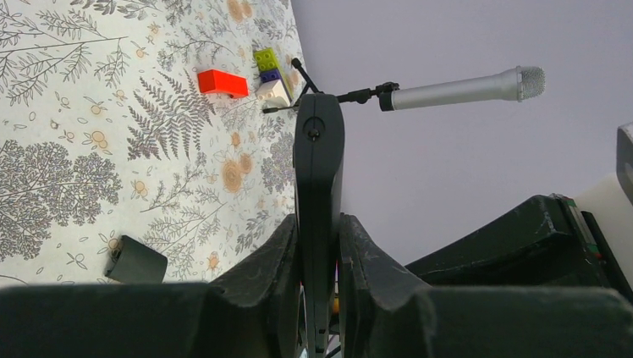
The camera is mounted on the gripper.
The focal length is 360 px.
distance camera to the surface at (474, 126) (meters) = 0.748
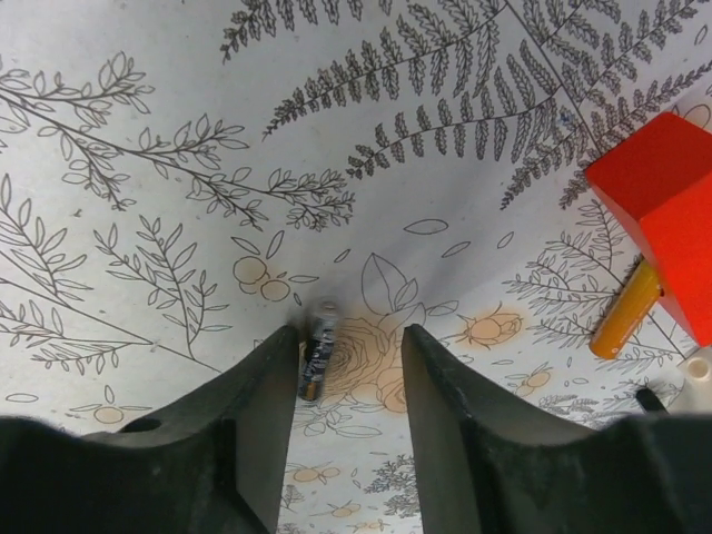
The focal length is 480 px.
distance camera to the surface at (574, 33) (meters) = 0.106
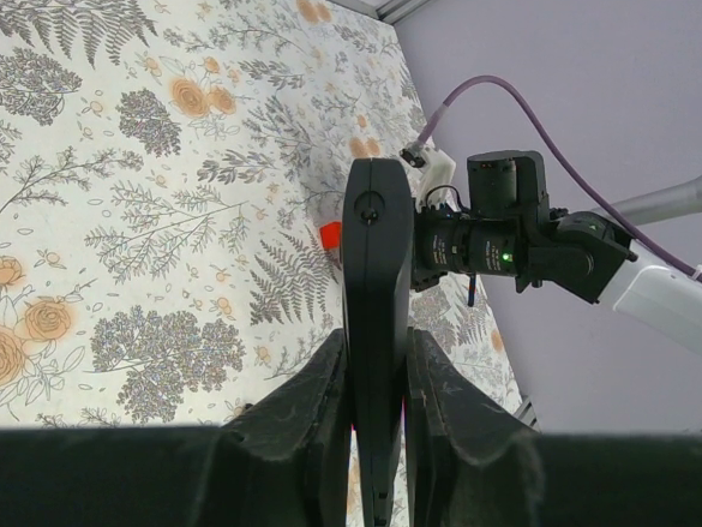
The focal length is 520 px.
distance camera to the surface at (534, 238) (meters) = 0.458
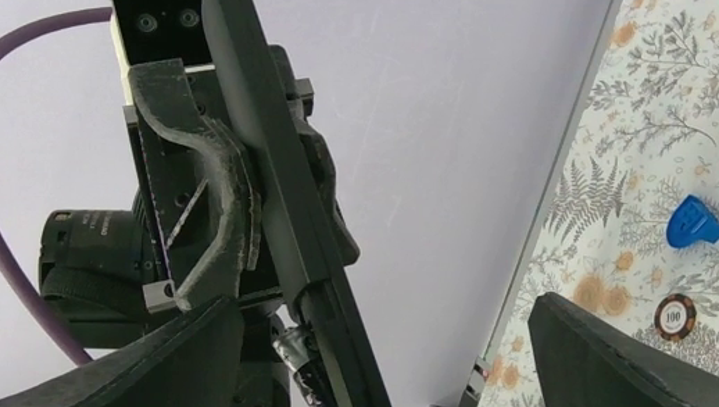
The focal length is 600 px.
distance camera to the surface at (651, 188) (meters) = 0.552
